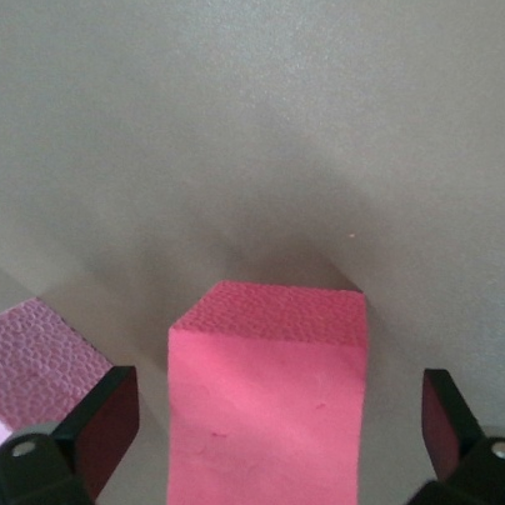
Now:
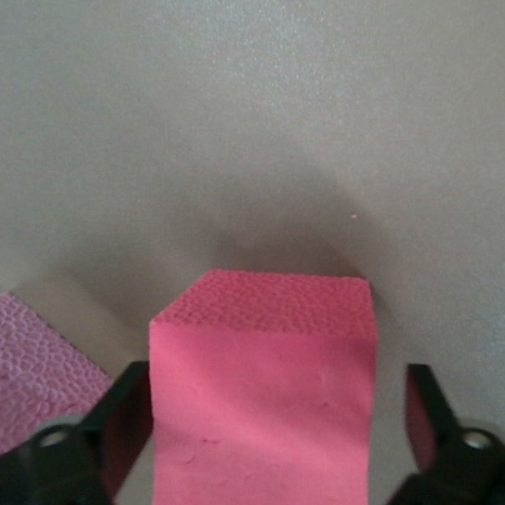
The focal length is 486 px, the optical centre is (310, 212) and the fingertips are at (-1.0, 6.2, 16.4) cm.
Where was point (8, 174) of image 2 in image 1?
[37, 189]
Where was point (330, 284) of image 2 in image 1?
[329, 297]
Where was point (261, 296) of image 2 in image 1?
[267, 307]
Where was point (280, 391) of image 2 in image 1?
[282, 393]
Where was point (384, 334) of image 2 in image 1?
[376, 343]
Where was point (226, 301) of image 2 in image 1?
[236, 311]
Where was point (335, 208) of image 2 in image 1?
[335, 227]
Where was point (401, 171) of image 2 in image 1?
[397, 194]
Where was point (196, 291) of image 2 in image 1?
[209, 302]
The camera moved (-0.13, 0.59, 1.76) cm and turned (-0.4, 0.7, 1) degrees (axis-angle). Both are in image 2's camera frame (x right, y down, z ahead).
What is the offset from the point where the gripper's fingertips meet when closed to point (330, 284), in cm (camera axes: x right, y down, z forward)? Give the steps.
Same point in image 1: (329, 297)
Lens distortion: small
Corrected for the turn = (329, 297) rotated by (0.4, -0.7, -1) degrees = (324, 293)
Parallax in y = 293 - 284 = 9 px, too small to triangulate
Estimated depth ~ 17.0 cm
Right of the camera = (x - centre x) * depth / focal length = (330 - 310) * 17.0 / 486 = 0.7 cm
Down from the camera = (y - centre y) * depth / focal length = (284 - 212) * 17.0 / 486 = 2.5 cm
From the fingertips = (right, down, depth) - fingertips = (0.7, 2.5, 17.0) - (-1.0, 6.2, 16.4) = (1.7, -3.7, 0.6) cm
Is that point where the fingertips would close? no
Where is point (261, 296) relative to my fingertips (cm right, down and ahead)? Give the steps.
Same point in image 1: (267, 307)
Lens distortion: small
Corrected for the turn = (267, 307) rotated by (0.4, -0.7, -1) degrees = (263, 304)
Parallax in y = 304 - 296 = 8 px, too small to triangulate
Estimated depth ~ 15.4 cm
Right of the camera = (x - centre x) * depth / focal length = (261 - 310) * 15.4 / 486 = -1.6 cm
Down from the camera = (y - centre y) * depth / focal length = (296 - 212) * 15.4 / 486 = 2.7 cm
From the fingertips = (right, down, depth) - fingertips = (-1.6, 2.7, 15.4) - (-1.0, 6.2, 16.4) = (-0.6, -3.5, -1.0) cm
Is that point where the fingertips would close? no
